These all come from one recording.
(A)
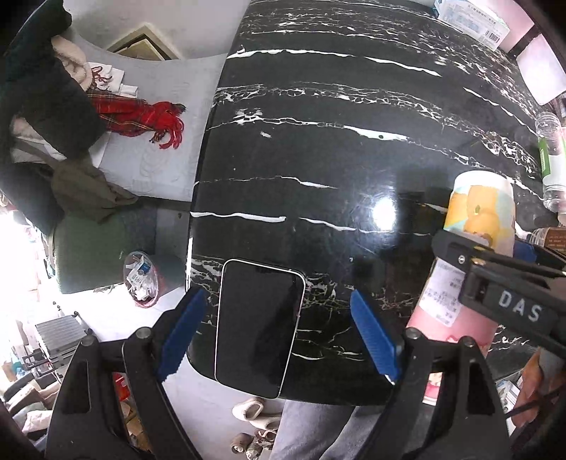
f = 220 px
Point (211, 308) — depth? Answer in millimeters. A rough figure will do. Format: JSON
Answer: {"answer_mm": 195}
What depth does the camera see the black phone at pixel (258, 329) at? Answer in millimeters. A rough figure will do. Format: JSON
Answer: {"answer_mm": 181}
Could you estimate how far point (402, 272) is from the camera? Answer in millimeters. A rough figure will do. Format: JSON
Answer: {"answer_mm": 163}
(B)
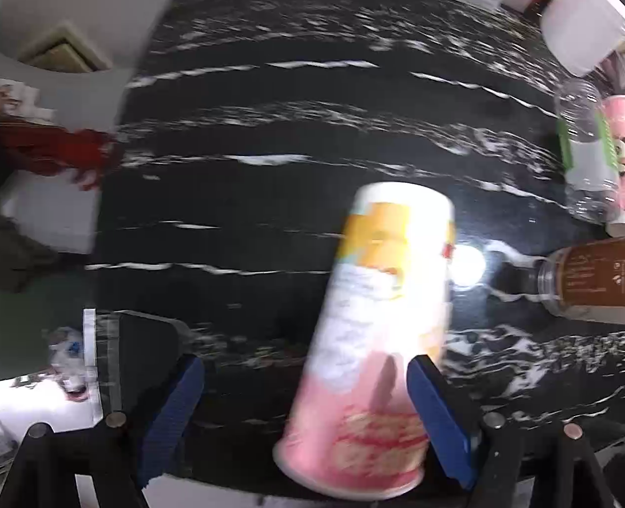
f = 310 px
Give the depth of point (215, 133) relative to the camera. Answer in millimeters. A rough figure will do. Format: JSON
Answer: {"answer_mm": 233}
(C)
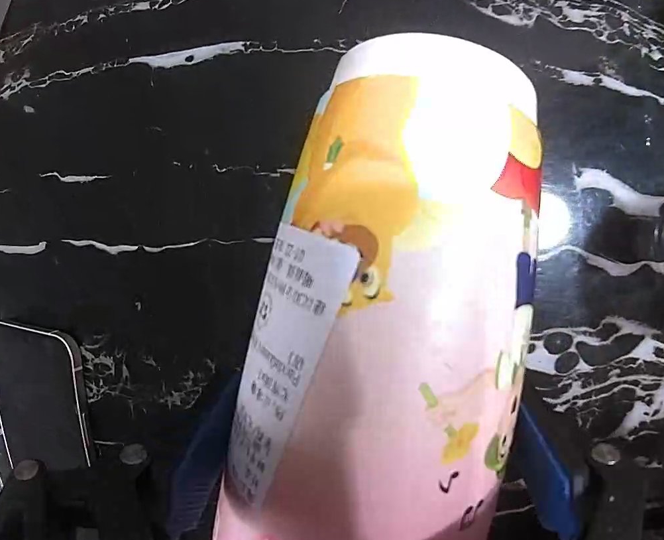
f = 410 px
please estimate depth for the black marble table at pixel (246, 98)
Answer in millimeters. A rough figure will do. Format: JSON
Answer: {"answer_mm": 157}
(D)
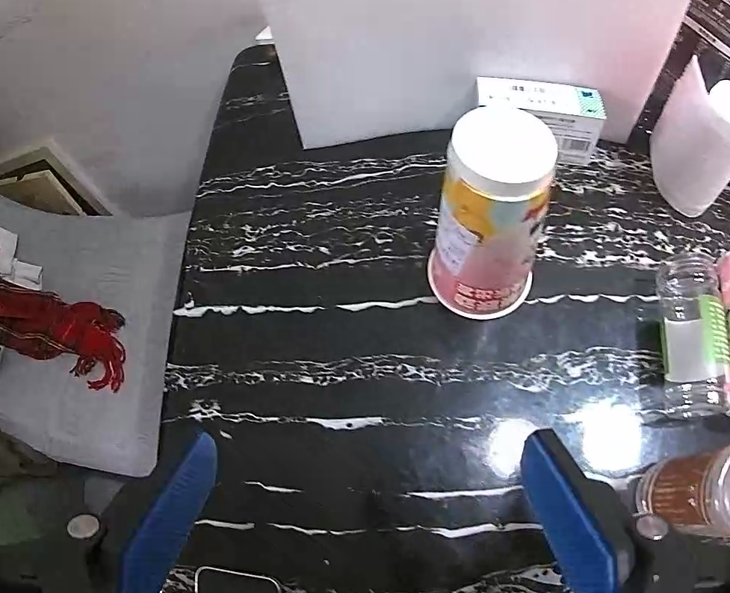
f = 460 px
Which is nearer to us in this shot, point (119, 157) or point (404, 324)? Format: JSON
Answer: {"answer": "point (404, 324)"}
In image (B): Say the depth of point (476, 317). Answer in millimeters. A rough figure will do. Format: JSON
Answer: {"answer_mm": 205}
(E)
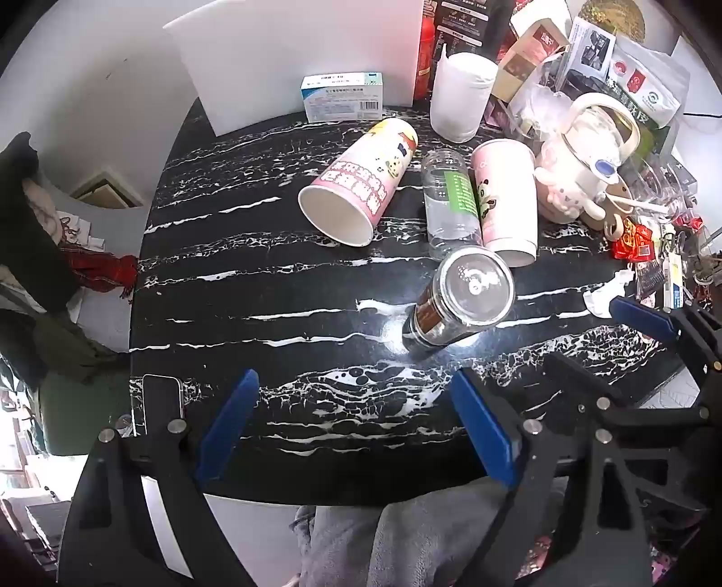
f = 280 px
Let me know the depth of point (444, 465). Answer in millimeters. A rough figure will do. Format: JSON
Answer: {"answer_mm": 242}
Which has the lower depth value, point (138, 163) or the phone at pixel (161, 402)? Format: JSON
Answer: {"answer": "phone at pixel (161, 402)"}
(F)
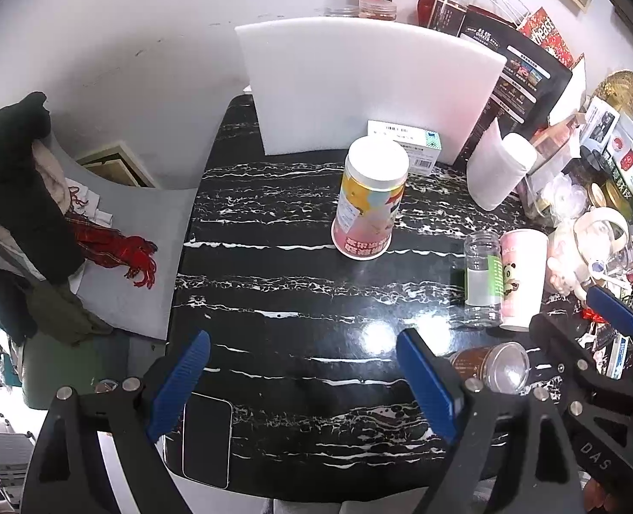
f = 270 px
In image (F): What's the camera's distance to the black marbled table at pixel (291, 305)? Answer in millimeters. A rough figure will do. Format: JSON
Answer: {"answer_mm": 353}
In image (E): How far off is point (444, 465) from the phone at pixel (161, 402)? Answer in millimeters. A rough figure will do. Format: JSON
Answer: {"answer_mm": 345}
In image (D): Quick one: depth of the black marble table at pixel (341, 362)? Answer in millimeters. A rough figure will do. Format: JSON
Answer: {"answer_mm": 371}
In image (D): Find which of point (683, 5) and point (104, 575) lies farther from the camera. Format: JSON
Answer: {"answer": "point (683, 5)"}
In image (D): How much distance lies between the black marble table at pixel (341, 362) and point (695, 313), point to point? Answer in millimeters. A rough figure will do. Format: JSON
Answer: {"answer_mm": 289}
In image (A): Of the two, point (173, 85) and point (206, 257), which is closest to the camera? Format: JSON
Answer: {"answer": "point (206, 257)"}
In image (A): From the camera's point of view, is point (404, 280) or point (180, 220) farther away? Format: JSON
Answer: {"answer": "point (180, 220)"}
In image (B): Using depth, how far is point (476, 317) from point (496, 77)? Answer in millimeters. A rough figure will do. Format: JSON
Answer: {"answer_mm": 231}
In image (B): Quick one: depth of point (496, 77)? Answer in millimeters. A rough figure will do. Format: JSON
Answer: {"answer_mm": 224}
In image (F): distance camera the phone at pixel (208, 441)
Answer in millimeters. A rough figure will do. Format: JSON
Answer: {"answer_mm": 278}
